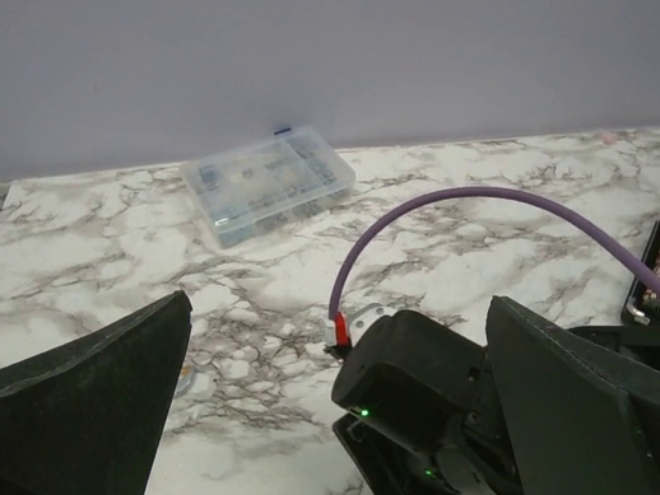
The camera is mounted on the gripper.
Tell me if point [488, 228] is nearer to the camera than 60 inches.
yes

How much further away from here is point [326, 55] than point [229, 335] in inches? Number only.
4.4

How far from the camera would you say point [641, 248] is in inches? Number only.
25.2

